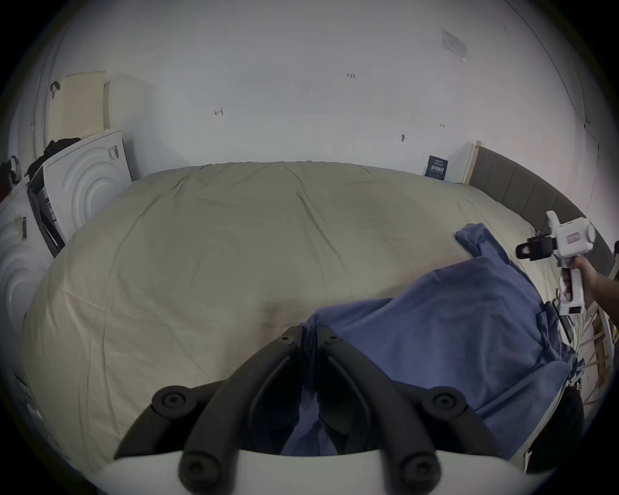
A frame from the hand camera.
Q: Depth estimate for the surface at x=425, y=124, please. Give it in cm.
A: Around 76.0 centimetres.
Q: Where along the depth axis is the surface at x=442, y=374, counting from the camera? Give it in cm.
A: Around 14.2 centimetres.
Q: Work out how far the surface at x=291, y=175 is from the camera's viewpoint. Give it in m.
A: Around 0.596 metres.
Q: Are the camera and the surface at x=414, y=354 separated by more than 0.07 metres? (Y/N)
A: Y.
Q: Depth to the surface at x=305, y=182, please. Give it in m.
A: Around 0.541 metres.
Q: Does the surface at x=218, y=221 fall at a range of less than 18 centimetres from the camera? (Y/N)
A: N.
